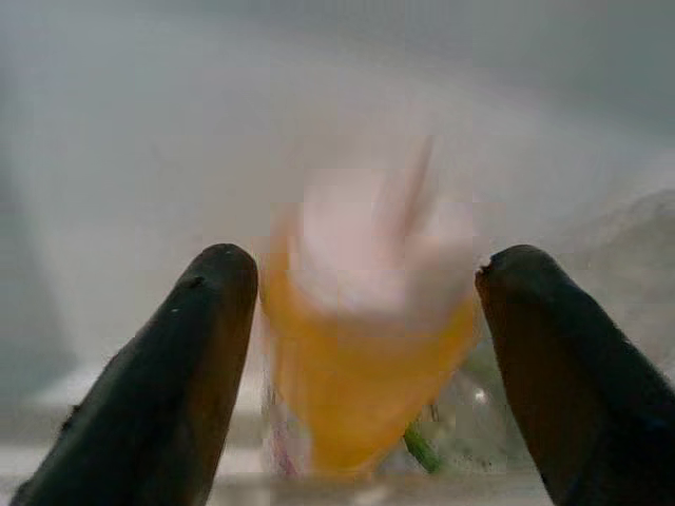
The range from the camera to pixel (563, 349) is 6.9 centimeters.
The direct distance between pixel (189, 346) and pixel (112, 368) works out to 1.1 centimeters.
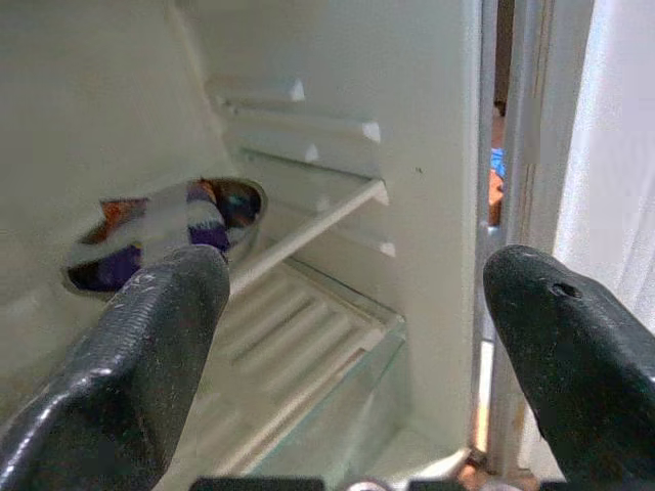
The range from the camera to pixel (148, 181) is 47.3 centimeters.
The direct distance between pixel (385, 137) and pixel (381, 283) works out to 18.3 centimeters.
